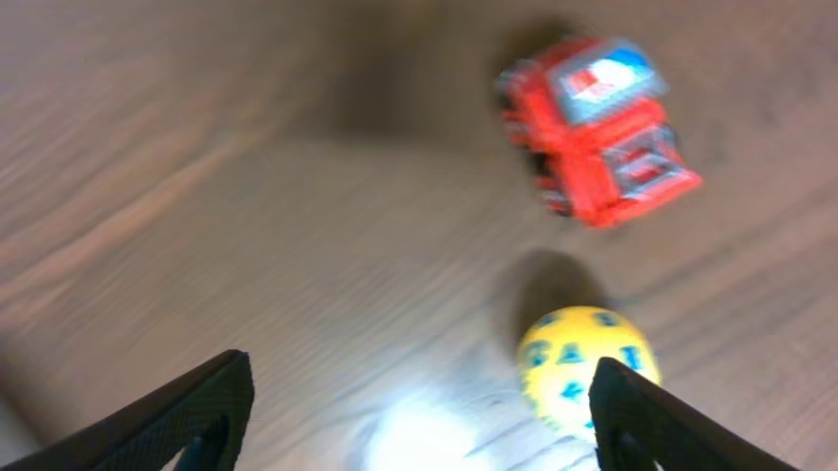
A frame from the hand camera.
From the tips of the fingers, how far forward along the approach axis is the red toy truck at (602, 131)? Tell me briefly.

12.3 cm from the fingertips.

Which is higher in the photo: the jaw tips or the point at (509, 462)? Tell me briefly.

In the photo, the jaw tips appear higher than the point at (509, 462).

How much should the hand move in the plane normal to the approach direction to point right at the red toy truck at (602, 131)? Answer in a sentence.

Move 8.5 cm to the right and 3.3 cm up.

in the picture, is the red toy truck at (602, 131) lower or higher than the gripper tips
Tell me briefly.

The red toy truck at (602, 131) is higher in the picture.

